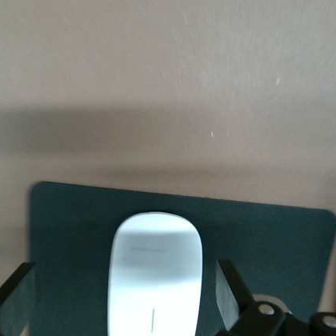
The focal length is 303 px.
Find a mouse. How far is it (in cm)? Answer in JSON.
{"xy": [154, 278], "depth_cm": 19.1}
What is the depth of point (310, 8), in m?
0.166
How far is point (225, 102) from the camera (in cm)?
17.9
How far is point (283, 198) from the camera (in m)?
0.192
